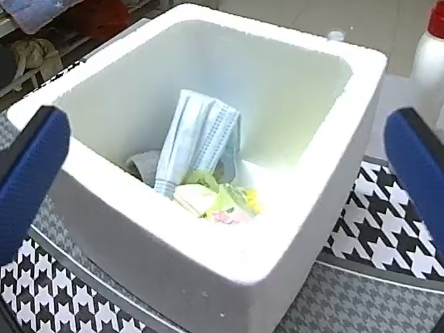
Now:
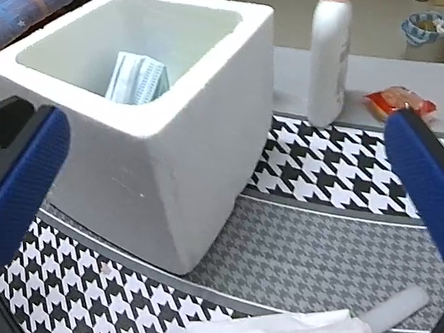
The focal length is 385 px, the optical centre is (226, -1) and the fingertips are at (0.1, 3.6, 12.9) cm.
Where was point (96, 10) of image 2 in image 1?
[155, 38]
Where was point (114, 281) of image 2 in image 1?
out of view
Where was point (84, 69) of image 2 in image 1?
[138, 110]
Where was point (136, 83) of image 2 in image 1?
[202, 133]
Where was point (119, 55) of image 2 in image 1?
[182, 94]
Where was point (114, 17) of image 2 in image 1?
[176, 45]
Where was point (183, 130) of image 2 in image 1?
[288, 255]
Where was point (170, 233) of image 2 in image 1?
out of view
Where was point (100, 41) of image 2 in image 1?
[158, 74]
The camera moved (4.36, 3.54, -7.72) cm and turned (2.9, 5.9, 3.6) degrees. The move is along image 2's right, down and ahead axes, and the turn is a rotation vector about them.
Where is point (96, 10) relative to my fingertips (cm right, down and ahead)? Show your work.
In image 1: (155, 38)
Lens distortion: small
Corrected for the turn = (155, 38) rotated by (-2.9, -5.9, -3.6) degrees = (116, 65)
Shift in y = 65 - 10 = 55 px
Pixels from centre = 65 - (-1) = 66 px
Depth = (focal length * move down - pixels from centre * move ahead) / shift = (385 * 3.54 - 66 * (-7.72)) / 55 = (1362.9 - (-509.52)) / 55 = 1872.42 / 55 = 34.0 cm
Right of the camera: about -12.0 cm
Down from the camera: about 1.1 cm
Offset = (right, down, depth) - fingertips = (-12.0, 1.1, 34.0) - (0.1, 3.6, 12.9) = (-12.1, -2.5, 21.1) cm
Between the fingers? no
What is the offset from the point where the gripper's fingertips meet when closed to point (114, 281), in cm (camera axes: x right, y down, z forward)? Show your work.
In image 1: out of view, so can't triangulate
Depth by eye: about 23.2 cm
Right of the camera: about -8.8 cm
Down from the camera: about 22.0 cm
Offset = (right, down, depth) - fingertips = (-8.8, 22.0, 23.2) - (0.1, 3.6, 12.9) = (-8.9, 18.4, 10.3) cm
Between the fingers? no
